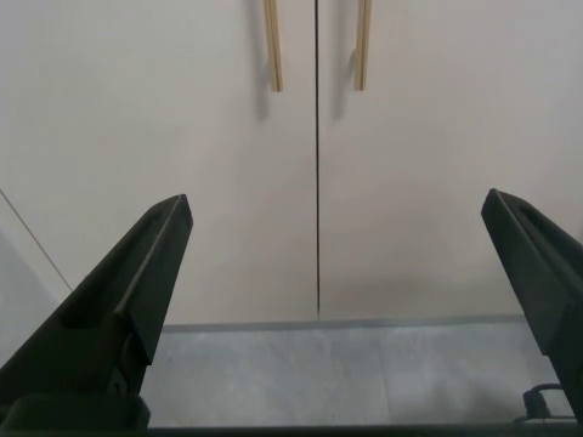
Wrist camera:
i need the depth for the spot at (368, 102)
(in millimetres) about 437 millimetres
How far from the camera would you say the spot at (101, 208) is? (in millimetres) about 554 millimetres
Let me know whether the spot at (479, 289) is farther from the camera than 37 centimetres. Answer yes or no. yes
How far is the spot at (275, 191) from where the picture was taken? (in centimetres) about 52.3 centimetres
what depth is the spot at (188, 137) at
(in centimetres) about 47.5 centimetres
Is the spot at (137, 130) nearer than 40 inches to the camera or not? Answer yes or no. yes
